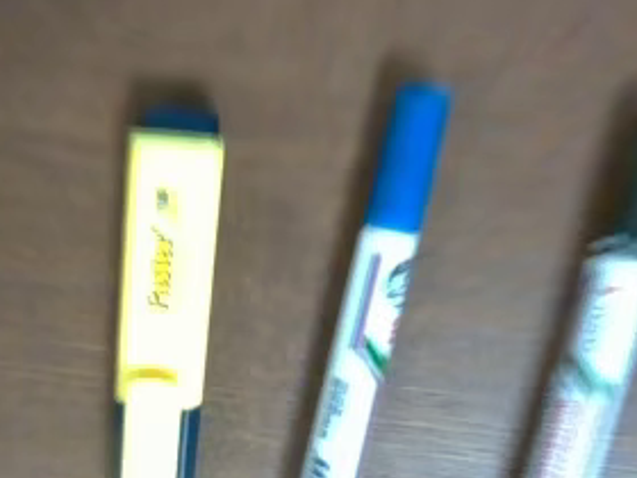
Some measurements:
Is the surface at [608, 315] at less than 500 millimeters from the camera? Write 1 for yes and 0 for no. 1
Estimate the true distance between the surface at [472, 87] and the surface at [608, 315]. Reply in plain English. Straight line: 74 millimeters.
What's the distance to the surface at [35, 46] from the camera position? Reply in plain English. The surface at [35, 46] sits about 207 millimeters away.
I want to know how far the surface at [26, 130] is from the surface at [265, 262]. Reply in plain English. About 79 millimeters apart.
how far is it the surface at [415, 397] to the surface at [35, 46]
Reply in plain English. That's roughly 151 millimeters.
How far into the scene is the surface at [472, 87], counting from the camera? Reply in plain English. Estimated at 217 millimeters.
